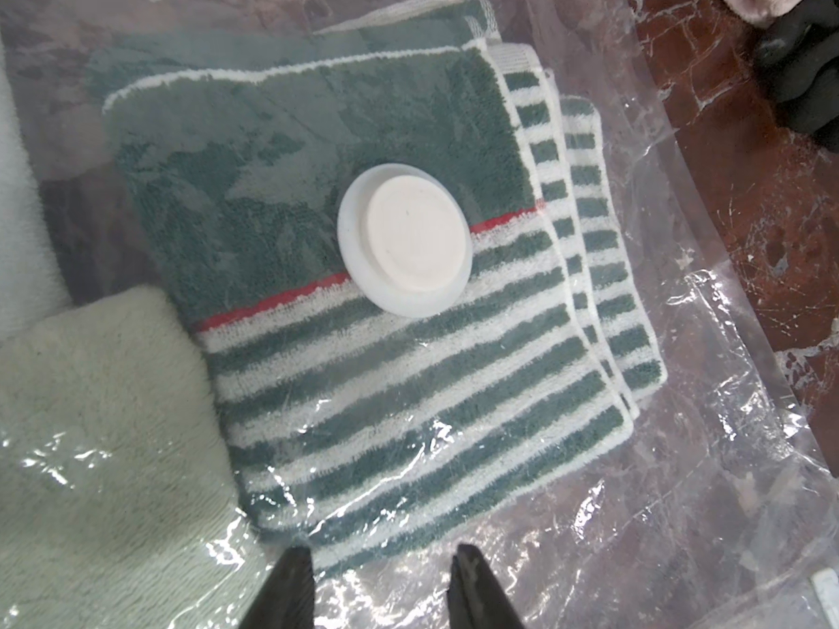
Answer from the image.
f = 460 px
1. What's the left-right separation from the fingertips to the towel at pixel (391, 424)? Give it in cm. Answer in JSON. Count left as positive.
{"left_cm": -0.3}
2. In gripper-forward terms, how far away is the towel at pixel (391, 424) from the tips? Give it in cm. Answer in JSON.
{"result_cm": 6.3}
